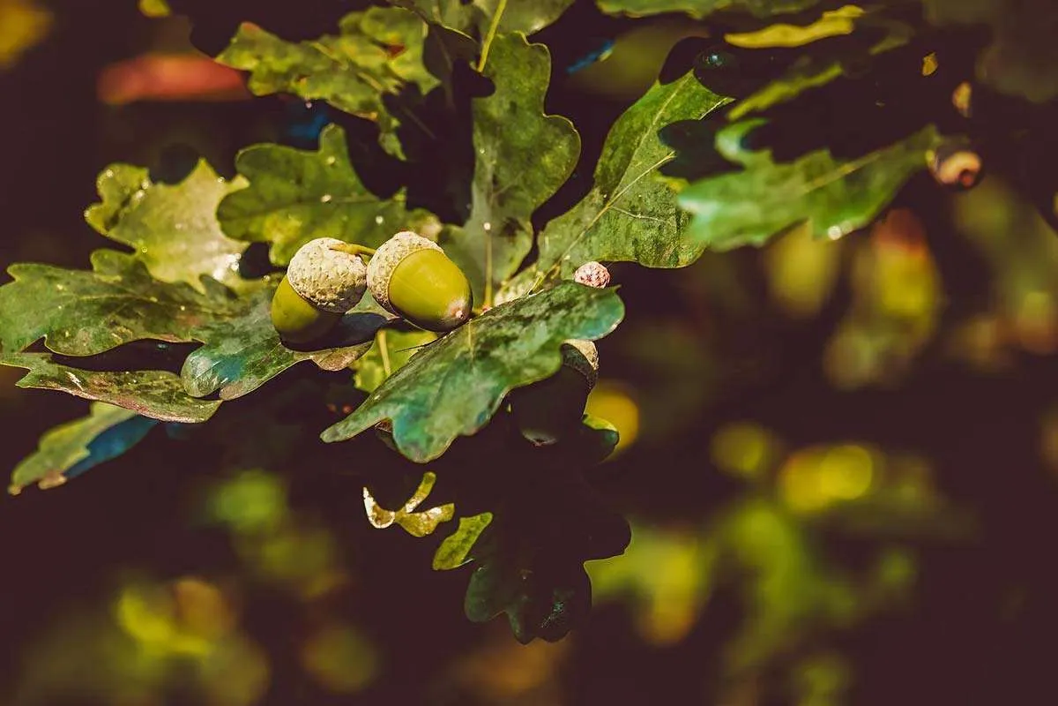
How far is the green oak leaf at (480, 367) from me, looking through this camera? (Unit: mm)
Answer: 247 mm.
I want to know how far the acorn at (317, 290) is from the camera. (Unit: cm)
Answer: Depth: 27.7 cm.
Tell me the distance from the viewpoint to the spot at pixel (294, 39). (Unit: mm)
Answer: 331 mm.
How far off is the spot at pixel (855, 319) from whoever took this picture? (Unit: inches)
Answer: It's roughly 14.6 in from the lens.
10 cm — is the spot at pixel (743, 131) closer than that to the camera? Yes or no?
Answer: No.
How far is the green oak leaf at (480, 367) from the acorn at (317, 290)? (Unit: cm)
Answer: Best guess: 5.1 cm.
